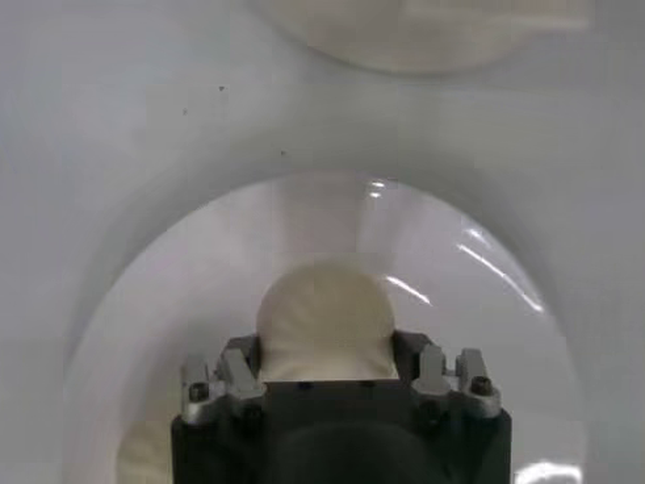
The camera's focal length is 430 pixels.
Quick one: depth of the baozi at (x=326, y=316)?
~23 cm.

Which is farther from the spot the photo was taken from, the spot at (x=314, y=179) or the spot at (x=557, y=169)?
The spot at (x=557, y=169).

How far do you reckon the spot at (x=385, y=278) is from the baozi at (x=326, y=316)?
~7 cm.

